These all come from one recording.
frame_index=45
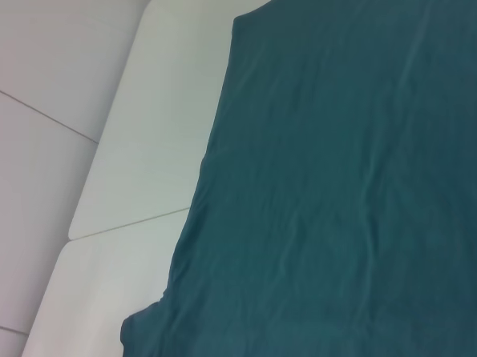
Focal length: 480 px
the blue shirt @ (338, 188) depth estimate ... 43.7 cm
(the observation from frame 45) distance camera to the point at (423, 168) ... 38.2 cm
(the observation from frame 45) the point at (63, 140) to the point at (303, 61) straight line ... 53.8 cm
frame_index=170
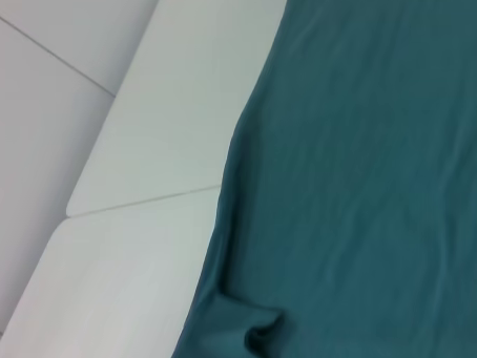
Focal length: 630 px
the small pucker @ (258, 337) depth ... 46.4 cm
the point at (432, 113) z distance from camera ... 45.4 cm
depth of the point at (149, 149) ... 78.5 cm
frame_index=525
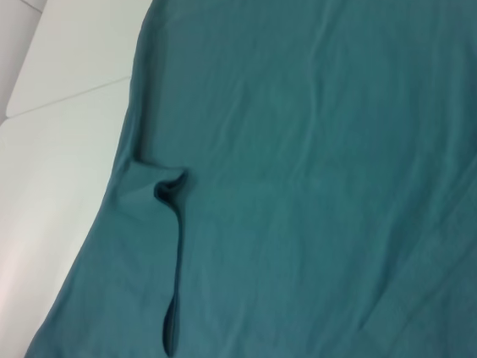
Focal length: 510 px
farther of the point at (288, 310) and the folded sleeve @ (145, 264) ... The folded sleeve @ (145, 264)
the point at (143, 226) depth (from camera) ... 45.9 cm
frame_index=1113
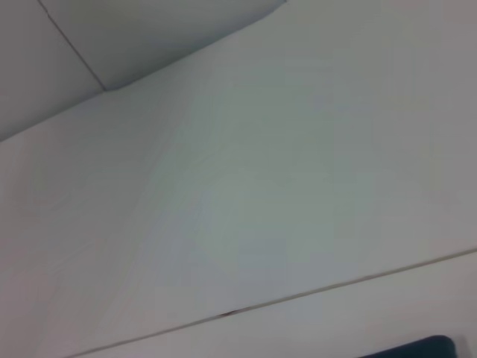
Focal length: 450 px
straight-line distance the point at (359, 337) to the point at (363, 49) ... 38.4 cm
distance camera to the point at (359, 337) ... 30.2 cm
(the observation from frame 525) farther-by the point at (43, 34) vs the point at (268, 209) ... 47.5 cm
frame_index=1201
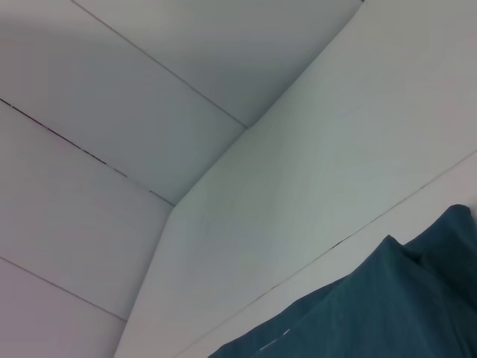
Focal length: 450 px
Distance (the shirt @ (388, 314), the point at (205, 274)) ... 47.2 cm
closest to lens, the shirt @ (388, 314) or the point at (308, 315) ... The shirt @ (388, 314)
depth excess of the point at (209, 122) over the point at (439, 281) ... 78.1 cm
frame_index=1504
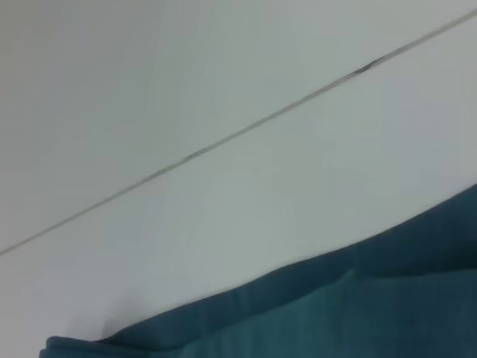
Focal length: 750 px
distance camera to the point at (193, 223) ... 38.0 cm
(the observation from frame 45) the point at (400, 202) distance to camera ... 38.4 cm
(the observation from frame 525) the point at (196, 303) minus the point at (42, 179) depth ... -25.7 cm
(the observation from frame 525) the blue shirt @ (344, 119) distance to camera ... 35.4 cm
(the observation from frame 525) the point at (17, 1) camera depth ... 87.8 cm
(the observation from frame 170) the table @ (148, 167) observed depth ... 76.2 cm
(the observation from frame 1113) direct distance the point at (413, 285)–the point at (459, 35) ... 31.4 cm
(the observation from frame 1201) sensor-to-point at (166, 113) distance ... 111.2 cm
